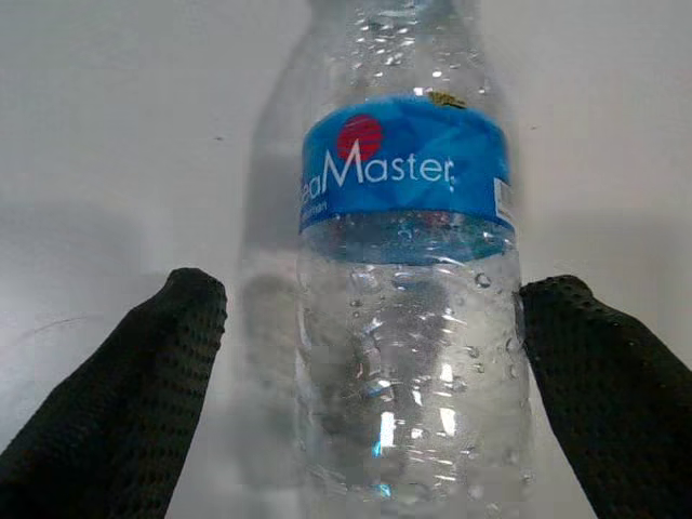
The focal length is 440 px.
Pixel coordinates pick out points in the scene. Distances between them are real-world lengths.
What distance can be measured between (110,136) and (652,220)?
17.9 cm

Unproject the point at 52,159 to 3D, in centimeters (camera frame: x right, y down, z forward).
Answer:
(-8.5, -2.7, 12.5)

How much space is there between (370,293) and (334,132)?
38mm

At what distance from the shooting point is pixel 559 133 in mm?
151

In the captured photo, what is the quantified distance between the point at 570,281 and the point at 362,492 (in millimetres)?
60

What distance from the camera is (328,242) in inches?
3.93

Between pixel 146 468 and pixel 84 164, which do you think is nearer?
pixel 146 468

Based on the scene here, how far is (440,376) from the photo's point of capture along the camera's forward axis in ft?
0.30

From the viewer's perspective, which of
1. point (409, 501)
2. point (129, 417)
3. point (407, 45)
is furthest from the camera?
point (407, 45)

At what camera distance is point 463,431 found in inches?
3.56

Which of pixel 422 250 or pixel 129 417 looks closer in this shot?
pixel 129 417

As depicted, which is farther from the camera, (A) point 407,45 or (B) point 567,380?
(A) point 407,45

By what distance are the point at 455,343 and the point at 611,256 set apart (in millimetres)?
89

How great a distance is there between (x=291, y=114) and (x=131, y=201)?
0.179ft

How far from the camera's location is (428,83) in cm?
11.5

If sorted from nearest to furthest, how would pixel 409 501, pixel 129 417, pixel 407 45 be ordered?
pixel 129 417
pixel 409 501
pixel 407 45

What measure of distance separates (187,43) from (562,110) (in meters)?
0.13

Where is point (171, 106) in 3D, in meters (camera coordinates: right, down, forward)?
(-0.054, -0.045, 0.133)

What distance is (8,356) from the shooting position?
116mm

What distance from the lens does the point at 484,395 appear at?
92 mm

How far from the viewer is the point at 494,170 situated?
0.332ft

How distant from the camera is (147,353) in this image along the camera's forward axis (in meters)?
0.07

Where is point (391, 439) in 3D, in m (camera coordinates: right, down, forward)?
(0.009, 0.038, 0.089)
